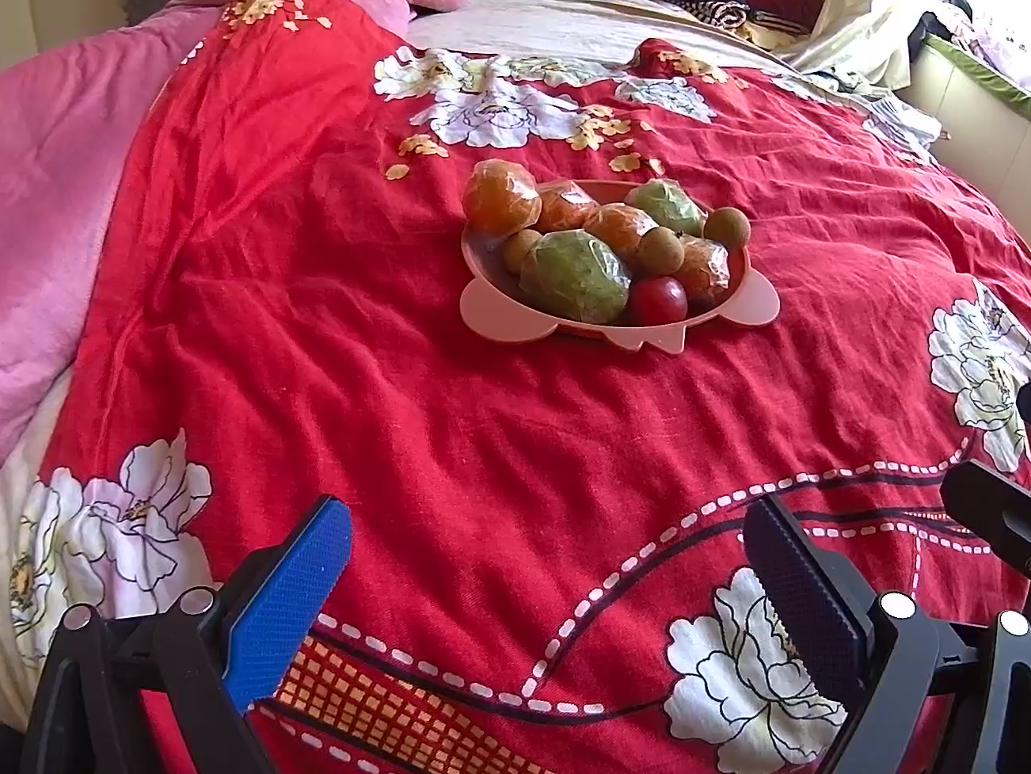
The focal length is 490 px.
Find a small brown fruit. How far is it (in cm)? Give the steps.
Location: (662, 254)
Opposite edges: (660, 226), (660, 276)
Size in the image = 276 - 226 = 50 px
True size: about 2.5 cm
Depth = focal length * true size / size in the image = 490 * 2.5 / 50 = 24.5 cm
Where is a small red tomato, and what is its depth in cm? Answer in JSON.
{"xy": [657, 300], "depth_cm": 22.2}
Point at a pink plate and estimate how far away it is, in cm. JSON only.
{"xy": [495, 315], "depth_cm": 21.3}
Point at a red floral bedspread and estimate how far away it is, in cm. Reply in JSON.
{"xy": [547, 654], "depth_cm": 13.7}
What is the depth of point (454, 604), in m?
0.14
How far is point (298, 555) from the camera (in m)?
0.08
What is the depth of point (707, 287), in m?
0.23
